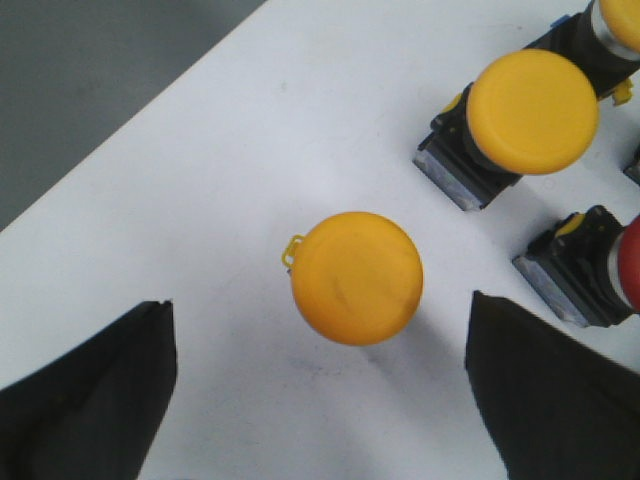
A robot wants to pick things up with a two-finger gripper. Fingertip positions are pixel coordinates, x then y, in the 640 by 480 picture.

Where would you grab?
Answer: [[347, 190], [353, 370]]

